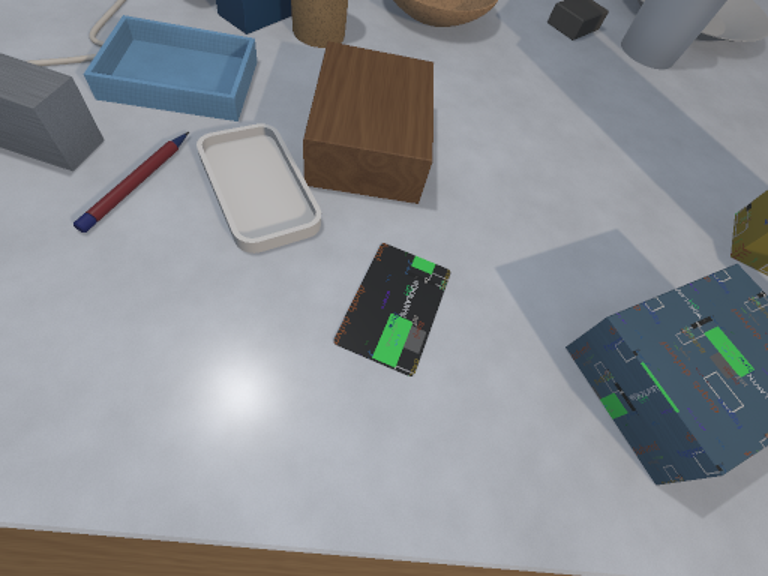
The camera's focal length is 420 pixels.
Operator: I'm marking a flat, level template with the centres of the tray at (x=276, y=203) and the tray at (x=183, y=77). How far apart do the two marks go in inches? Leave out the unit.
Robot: 5
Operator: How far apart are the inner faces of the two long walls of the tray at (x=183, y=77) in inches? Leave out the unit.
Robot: 3
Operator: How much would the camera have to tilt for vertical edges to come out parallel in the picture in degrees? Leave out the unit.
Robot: 58
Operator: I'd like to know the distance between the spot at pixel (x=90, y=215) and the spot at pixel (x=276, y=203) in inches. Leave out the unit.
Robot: 5
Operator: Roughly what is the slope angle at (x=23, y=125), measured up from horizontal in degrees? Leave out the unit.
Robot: 90
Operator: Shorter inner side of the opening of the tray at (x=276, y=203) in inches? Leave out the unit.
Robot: 2
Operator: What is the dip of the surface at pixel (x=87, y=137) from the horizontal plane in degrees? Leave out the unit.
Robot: 90
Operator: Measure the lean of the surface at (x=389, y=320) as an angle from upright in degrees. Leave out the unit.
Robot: 90
